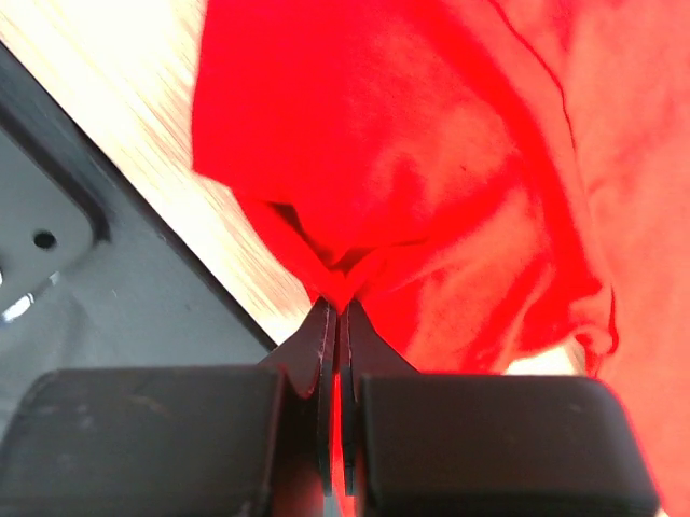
**Question:** To grab the red cloth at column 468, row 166, do I steer left or right? Reply in plain English.
**Answer:** Horizontally, the red cloth is offset from the gripper to the right.

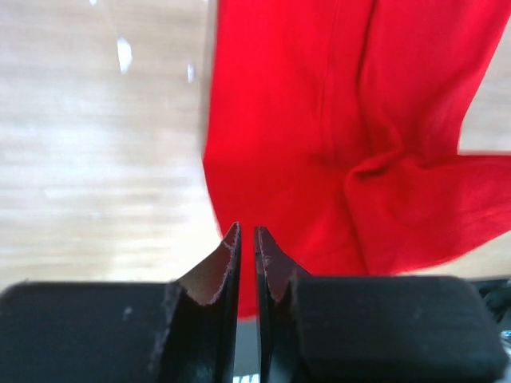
**Question:** To grab the red cloth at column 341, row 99, do I steer left or right? Reply in plain English.
**Answer:** Horizontally, the red cloth is offset from the gripper to the right.

